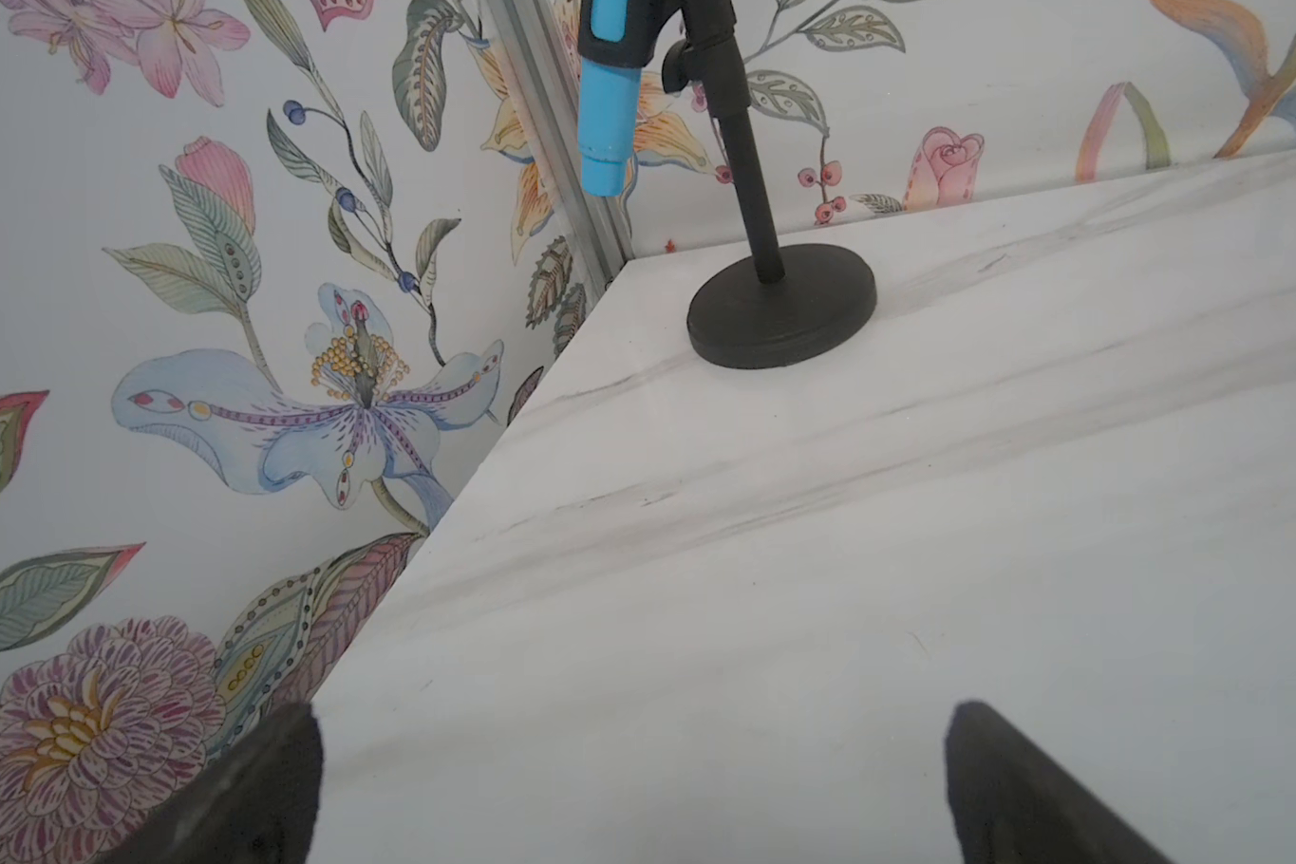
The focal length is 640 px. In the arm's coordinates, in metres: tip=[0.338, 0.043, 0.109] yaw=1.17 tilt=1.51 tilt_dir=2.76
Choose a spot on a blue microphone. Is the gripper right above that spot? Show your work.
Blue microphone: pixel (612, 23)
Going straight down, the gripper lands: below the image
Error right in the image: about 0.012 m
Error up in the image: about 0.285 m
Image right, in the arm's axes = (cos(yaw), sin(yaw)) = (cos(1.17), sin(1.17)) = (0.390, 0.921)
Image up, in the arm's axes = (-sin(yaw), cos(yaw)) = (-0.921, 0.390)
Move = error right * image right + error up * image up = 0.012 * (0.390, 0.921) + 0.285 * (-0.921, 0.390) = (-0.258, 0.122) m
Goal = tip + move = (0.338, 0.043) + (-0.258, 0.122) = (0.080, 0.165) m
Length of the move = sqrt((-0.258)^2 + 0.122^2) = 0.285 m
Lined up (within 0.02 m)? 0.285 >= 0.02, so no
